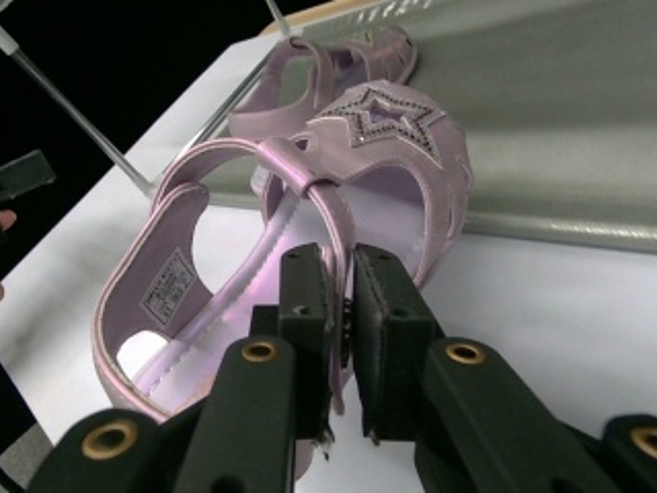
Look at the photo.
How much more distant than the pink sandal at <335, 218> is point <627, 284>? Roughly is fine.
Something like 57 mm.
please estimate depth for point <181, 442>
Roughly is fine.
Somewhere near 61 mm.
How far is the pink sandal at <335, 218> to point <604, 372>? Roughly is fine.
Approximately 111 mm.
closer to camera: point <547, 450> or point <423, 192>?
Point <547, 450>.
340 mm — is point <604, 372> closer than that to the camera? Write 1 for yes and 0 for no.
1
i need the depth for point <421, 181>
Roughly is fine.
Point <421, 181> sits about 150 mm away.
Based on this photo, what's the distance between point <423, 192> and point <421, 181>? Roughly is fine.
Looks like 3 mm.
